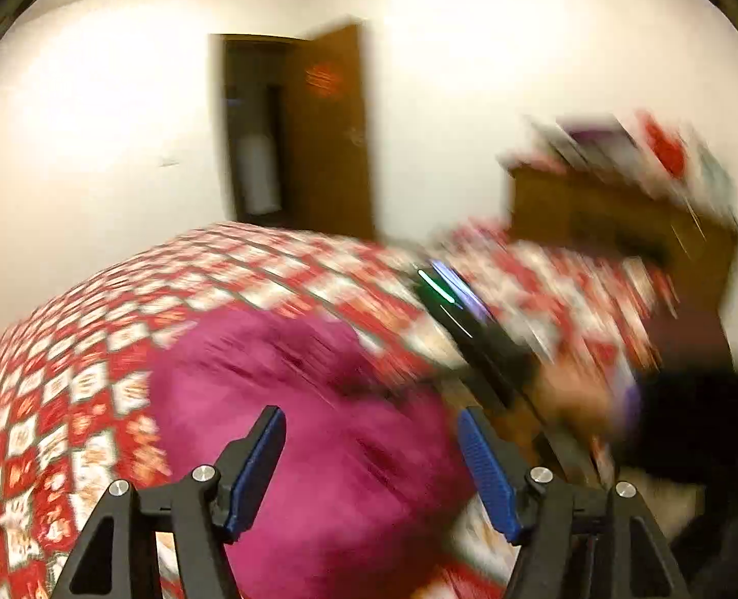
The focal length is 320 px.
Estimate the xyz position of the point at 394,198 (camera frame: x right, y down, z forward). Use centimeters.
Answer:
(19.0, -77.3, 231.6)

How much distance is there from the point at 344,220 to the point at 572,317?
237.2 centimetres

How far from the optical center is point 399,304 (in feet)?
1.695

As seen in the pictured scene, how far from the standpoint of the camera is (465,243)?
1.776m

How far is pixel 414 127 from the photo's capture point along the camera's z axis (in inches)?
75.81

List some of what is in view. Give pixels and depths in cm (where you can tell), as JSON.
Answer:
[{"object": "jacket", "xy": [317, 436]}, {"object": "wooden cabinet", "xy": [613, 221], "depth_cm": 97.1}, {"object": "brown door", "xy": [327, 129], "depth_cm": 229.4}]

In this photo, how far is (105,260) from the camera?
151.0cm

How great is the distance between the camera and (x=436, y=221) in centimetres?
214.7

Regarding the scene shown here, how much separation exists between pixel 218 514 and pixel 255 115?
4.484 metres

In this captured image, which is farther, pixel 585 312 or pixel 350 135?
pixel 350 135

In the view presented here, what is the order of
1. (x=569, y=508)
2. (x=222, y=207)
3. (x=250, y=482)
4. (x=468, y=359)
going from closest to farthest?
(x=569, y=508) → (x=250, y=482) → (x=468, y=359) → (x=222, y=207)

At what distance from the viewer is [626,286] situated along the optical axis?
1.596ft

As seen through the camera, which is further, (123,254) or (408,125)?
(408,125)

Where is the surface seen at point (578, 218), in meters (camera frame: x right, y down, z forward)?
(0.857, -0.355, 1.069)

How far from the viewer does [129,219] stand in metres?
1.602

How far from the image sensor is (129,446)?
0.859 ft

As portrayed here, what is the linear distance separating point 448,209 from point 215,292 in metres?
1.766

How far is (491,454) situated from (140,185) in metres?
2.332
